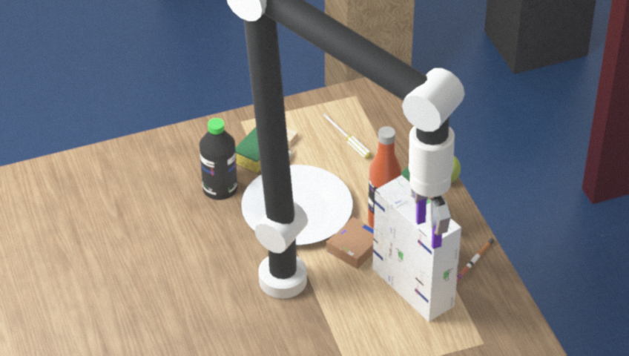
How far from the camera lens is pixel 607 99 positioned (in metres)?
4.094

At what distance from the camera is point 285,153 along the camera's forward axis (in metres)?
2.713

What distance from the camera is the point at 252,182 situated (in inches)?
122.37

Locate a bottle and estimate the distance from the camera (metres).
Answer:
(218, 162), 3.030 metres

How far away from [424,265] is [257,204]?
16.71 inches

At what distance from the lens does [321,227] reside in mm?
3040

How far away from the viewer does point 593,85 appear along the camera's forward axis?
4.700 m

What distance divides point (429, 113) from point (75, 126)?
2.351m

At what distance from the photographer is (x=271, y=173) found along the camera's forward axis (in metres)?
2.729

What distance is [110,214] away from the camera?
121.14 inches

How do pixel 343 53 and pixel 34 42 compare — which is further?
pixel 34 42

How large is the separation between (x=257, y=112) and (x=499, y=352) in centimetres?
62.1

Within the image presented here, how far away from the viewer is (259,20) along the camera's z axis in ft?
8.225

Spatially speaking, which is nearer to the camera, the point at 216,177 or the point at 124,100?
the point at 216,177

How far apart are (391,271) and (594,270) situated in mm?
1406

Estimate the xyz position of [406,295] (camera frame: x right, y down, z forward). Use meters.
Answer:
(0.166, 0.213, 2.909)

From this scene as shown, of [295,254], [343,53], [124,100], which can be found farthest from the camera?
[124,100]

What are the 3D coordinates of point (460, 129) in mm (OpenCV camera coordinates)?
(415, -138, 4570)
